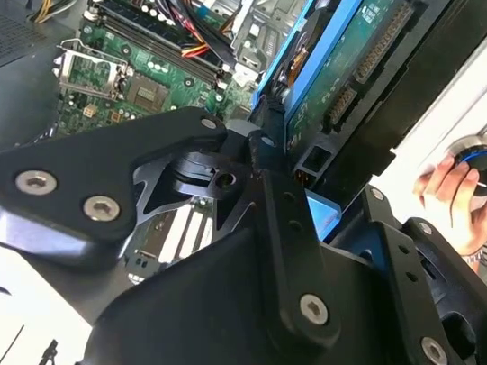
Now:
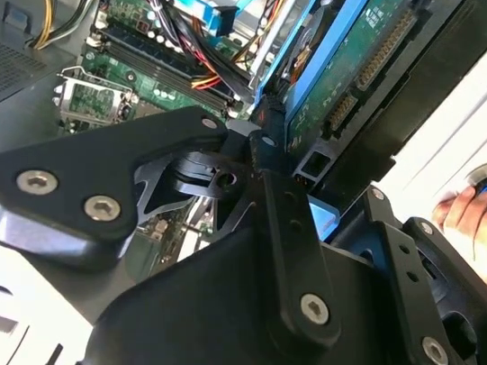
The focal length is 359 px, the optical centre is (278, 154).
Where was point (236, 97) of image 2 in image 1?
[224, 68]
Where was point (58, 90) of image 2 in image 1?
[58, 61]
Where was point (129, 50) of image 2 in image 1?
[124, 24]
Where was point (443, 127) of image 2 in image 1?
hidden
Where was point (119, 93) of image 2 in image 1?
[115, 65]
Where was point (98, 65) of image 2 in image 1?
[95, 38]
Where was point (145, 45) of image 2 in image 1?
[139, 18]
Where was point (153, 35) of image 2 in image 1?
[147, 9]
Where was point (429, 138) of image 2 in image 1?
hidden
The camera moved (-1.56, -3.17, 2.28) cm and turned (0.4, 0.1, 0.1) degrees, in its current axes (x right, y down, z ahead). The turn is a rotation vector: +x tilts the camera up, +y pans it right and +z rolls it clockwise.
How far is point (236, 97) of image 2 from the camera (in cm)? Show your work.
In image 1: (224, 68)
Lens distortion: small
Corrected for the turn = (224, 68) rotated by (-0.4, -0.1, -0.1) degrees = (223, 71)
Shift in y = 71 - 97 = -26 px
Pixels from centre = 71 - 154 = -83 px
Depth = (focal length · move down - pixels from centre · move ahead) / shift = (359 · (-3.17) - (-83) · 2.28) / (-26) = (-1138.03 - (-189.24)) / (-26) = -948.79 / (-26) = 36.5 cm
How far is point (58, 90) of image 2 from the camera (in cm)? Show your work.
In image 1: (58, 61)
Lens distortion: small
Corrected for the turn = (58, 61) rotated by (-0.4, -0.1, -0.1) degrees = (57, 64)
Shift in y = 64 - 90 = -26 px
Pixels from centre = 64 - 154 = -90 px
Depth = (focal length · move down - pixels from centre · move ahead) / shift = (359 · (-3.17) - (-90) · 2.28) / (-26) = (-1138.03 - (-205.2)) / (-26) = -932.83 / (-26) = 35.9 cm
